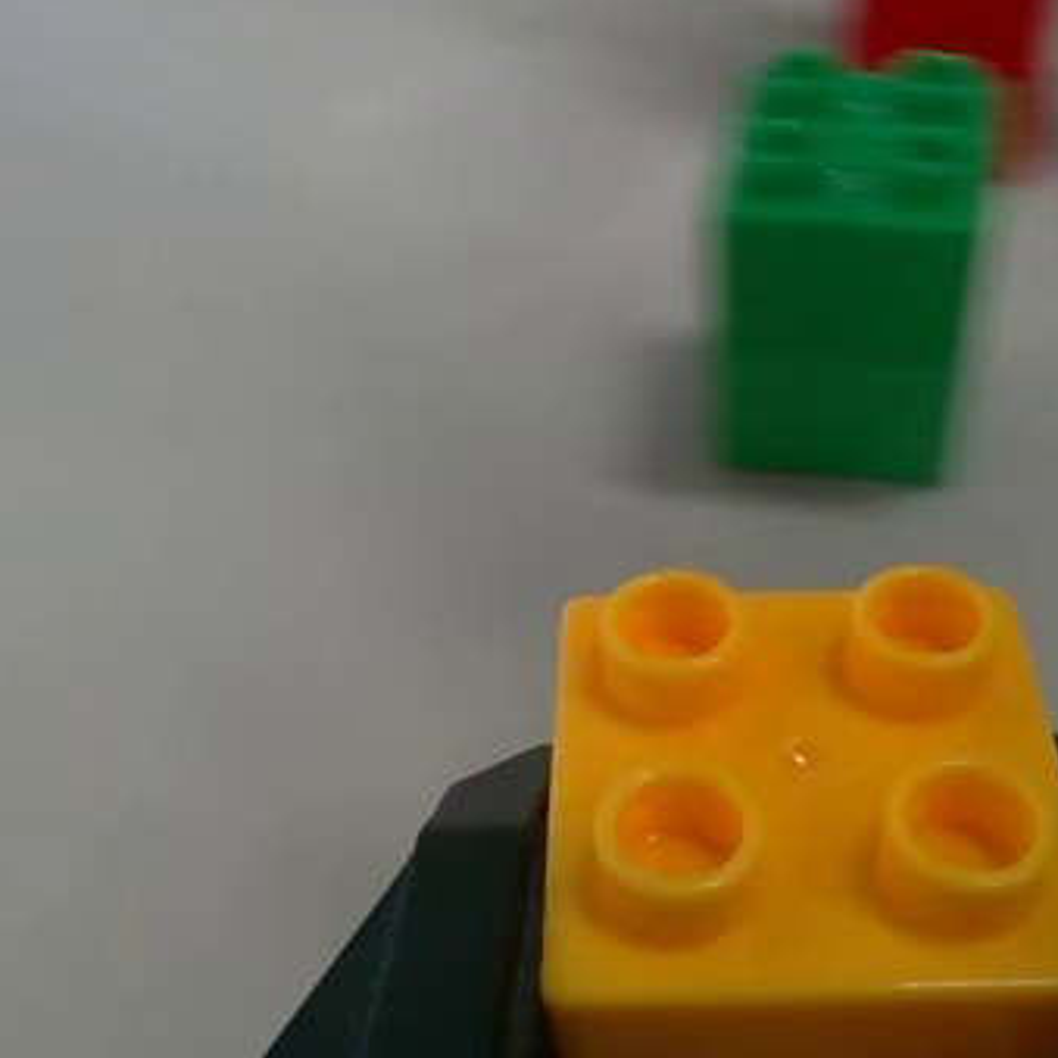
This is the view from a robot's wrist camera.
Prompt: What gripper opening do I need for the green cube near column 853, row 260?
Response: Around 2.8 centimeters, I'd say.

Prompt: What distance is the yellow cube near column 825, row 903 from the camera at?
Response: Looks like 7.0 centimeters.

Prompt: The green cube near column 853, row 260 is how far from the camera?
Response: Estimated at 13.5 centimeters.

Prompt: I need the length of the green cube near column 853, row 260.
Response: Best guess, 4.8 centimeters.

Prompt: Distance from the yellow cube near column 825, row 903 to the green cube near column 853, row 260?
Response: My estimate is 9.0 centimeters.

